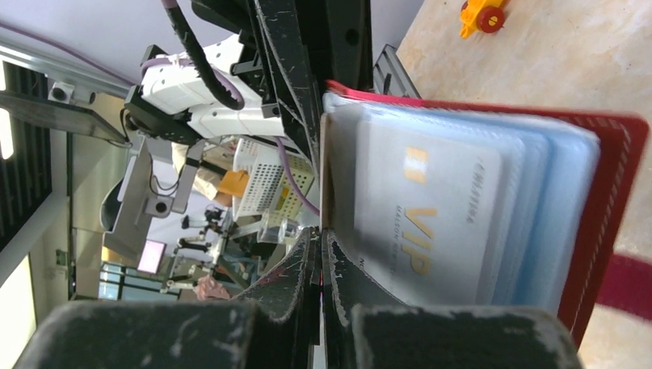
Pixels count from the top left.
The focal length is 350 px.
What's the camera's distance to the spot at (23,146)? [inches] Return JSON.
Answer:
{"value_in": 137.3}
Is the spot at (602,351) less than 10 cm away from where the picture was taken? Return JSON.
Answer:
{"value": false}
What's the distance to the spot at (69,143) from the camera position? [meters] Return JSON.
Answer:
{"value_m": 3.911}
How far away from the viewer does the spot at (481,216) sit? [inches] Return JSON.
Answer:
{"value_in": 4.3}
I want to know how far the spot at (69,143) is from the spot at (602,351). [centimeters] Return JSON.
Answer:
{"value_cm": 482.4}
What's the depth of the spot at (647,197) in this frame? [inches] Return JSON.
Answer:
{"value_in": 8.3}
